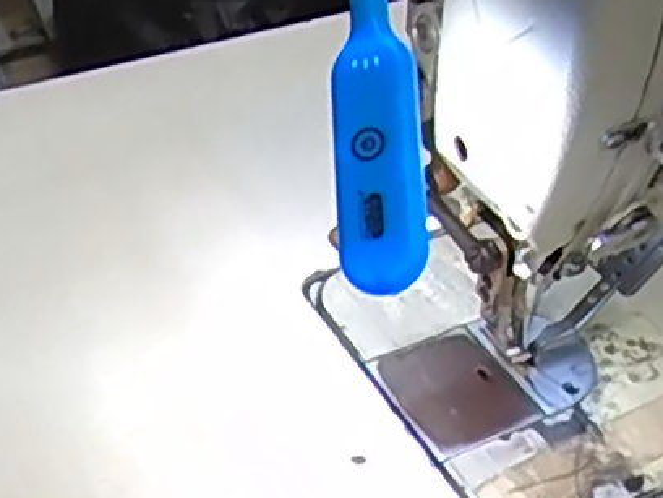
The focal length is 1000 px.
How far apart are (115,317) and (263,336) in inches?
2.85

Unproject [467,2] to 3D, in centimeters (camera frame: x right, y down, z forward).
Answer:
(4.7, -8.5, 34.8)

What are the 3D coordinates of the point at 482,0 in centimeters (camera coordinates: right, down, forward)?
(5.0, -8.3, 34.0)

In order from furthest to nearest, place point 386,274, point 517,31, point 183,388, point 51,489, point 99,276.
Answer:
point 99,276 > point 183,388 > point 51,489 > point 517,31 > point 386,274

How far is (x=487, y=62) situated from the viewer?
350 millimetres

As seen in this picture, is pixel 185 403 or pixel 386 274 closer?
pixel 386 274

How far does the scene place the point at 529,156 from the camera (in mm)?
349

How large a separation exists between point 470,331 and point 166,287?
14.9 centimetres

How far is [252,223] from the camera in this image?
51.7 centimetres

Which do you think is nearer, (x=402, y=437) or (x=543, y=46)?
(x=543, y=46)

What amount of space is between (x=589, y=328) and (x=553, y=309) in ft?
0.063

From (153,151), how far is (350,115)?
0.912 feet

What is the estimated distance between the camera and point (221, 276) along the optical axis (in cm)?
49.0

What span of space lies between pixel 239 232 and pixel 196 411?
0.371 feet

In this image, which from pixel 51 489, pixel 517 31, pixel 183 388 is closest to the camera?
pixel 517 31

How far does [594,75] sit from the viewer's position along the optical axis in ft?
1.038

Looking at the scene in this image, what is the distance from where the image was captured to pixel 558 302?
487mm

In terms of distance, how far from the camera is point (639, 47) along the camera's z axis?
31.8 cm

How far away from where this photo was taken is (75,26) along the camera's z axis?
1770 millimetres

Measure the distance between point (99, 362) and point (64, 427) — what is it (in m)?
0.039

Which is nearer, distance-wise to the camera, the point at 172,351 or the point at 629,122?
the point at 629,122

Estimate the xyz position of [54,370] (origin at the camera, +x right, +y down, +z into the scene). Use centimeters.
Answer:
(-12.4, 5.5, 44.6)

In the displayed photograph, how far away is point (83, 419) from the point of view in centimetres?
42.7
